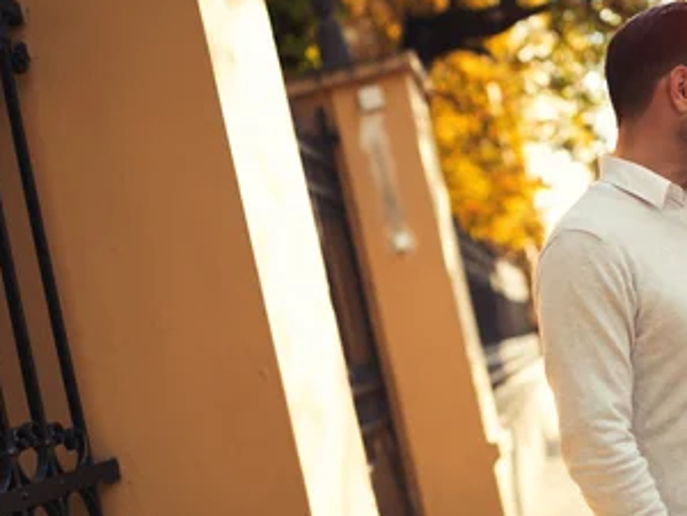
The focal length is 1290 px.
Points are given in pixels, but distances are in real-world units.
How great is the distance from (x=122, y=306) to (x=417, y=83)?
4.91m

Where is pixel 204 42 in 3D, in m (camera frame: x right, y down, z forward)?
(-0.34, -0.53, 3.26)

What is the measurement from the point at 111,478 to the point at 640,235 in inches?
59.0

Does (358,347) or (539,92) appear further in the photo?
(539,92)

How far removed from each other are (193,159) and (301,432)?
0.73 meters

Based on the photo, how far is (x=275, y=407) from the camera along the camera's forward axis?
10.4ft

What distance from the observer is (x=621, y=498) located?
232cm

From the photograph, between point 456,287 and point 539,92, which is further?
point 539,92

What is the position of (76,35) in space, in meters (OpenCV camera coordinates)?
(-0.67, -0.56, 3.37)

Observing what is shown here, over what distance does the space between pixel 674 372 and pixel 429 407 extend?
4983 mm

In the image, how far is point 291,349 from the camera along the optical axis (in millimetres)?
3307

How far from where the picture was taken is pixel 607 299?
95.0 inches

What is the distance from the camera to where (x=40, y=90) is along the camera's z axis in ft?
11.1

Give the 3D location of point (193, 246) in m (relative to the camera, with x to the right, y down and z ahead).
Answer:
(-0.37, -0.03, 3.25)

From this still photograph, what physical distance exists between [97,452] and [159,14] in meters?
1.11

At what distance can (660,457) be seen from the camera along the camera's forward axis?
2.46 meters

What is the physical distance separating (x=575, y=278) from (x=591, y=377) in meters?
0.19

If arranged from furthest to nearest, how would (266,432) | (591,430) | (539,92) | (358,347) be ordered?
(539,92)
(358,347)
(266,432)
(591,430)

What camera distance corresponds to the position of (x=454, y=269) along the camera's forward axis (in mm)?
7637

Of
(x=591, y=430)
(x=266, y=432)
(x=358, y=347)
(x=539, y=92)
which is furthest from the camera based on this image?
(x=539, y=92)

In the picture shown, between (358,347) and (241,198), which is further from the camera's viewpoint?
(358,347)

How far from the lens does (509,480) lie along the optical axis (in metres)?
7.67

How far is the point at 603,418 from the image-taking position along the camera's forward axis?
2.36 metres
